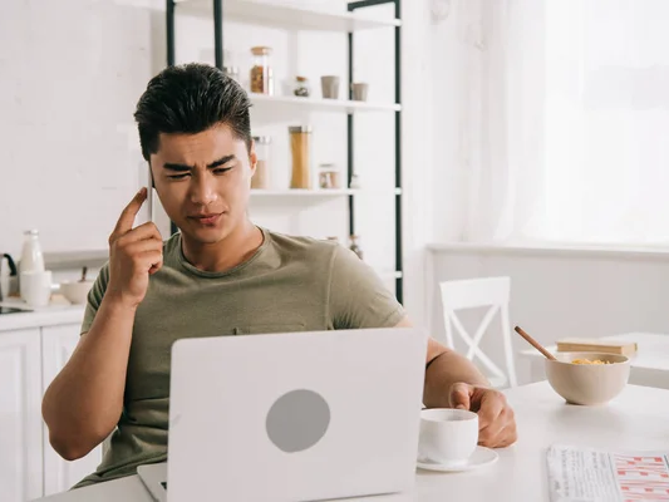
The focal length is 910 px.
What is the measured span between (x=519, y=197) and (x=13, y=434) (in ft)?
7.99

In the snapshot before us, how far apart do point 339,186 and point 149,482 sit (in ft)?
8.48

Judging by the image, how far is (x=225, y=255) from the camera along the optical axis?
163cm

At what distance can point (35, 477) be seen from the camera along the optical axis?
8.35 ft

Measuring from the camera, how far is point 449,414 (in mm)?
1316

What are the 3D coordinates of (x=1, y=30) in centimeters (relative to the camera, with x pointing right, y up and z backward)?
(-107, 71, -290)

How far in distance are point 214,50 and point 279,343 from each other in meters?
2.54

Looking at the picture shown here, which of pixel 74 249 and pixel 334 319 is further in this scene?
pixel 74 249

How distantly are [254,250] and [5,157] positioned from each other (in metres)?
1.59

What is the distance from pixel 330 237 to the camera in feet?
12.6

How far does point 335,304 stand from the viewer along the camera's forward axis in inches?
64.6

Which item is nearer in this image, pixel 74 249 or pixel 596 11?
pixel 74 249

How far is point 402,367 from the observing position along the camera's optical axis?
108 centimetres

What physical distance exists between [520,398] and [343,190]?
6.73 feet

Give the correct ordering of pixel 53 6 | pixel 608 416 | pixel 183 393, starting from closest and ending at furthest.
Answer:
1. pixel 183 393
2. pixel 608 416
3. pixel 53 6

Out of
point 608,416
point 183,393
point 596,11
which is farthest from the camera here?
point 596,11

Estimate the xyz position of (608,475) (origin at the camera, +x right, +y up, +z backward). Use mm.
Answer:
(361, -296, -1204)

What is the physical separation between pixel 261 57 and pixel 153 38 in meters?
0.39

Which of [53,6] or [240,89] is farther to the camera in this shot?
[53,6]

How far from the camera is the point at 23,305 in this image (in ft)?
8.80

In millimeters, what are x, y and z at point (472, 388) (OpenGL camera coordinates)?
(218, -217, -1439)

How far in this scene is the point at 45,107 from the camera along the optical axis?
3.01 m

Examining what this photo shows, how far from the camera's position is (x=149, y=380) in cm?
155
